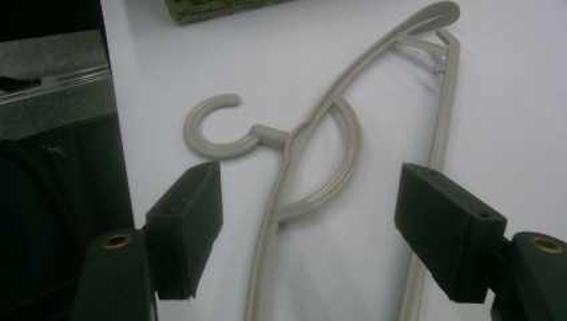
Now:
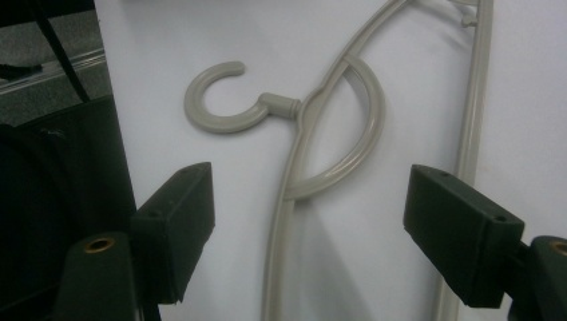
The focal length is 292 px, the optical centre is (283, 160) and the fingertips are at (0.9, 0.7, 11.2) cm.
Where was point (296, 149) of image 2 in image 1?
[282, 176]
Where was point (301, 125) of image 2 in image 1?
[287, 154]
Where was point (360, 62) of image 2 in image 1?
[343, 100]
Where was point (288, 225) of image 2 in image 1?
[271, 244]
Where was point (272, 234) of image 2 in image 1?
[256, 253]
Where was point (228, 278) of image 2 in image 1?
[214, 292]
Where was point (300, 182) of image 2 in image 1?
[284, 206]
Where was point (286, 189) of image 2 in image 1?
[271, 212]
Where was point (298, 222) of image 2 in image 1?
[280, 243]
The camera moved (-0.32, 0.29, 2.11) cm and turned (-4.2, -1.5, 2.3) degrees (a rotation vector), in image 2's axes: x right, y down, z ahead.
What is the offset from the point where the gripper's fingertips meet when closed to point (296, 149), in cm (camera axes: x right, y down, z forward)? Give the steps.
Match in image 1: (282, 176)
Lens distortion: small
Corrected for the turn = (282, 176) rotated by (4.2, 1.5, -2.3) degrees = (290, 154)
Shift in x = 290 - 296 = -6 px, too small to triangulate
Estimated depth ≈ 17.4 cm
Right of the camera = (x - centre x) * depth / focal length = (296 - 283) * 17.4 / 292 = 0.8 cm
Down from the camera = (y - centre y) * depth / focal length = (149 - 160) * 17.4 / 292 = -0.7 cm
Offset = (right, down, depth) - fingertips = (0.8, -0.7, 17.4) - (0.9, 0.7, 11.2) = (-0.1, -1.4, 6.2) cm
Is that point where the fingertips would close? no
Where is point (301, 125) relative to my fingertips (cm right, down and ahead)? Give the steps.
Match in image 1: (287, 154)
Lens distortion: small
Corrected for the turn = (287, 154) rotated by (4.2, 1.5, -2.3) degrees = (294, 132)
Shift in x = 294 - 301 = -7 px, too small to triangulate
Estimated depth ≈ 18.3 cm
Right of the camera = (x - centre x) * depth / focal length = (301 - 283) * 18.3 / 292 = 1.1 cm
Down from the camera = (y - centre y) * depth / focal length = (125 - 160) * 18.3 / 292 = -2.2 cm
Offset = (right, down, depth) - fingertips = (1.1, -2.2, 18.3) - (0.9, 0.7, 11.2) = (0.2, -2.9, 7.1) cm
Is that point where the fingertips would close? no
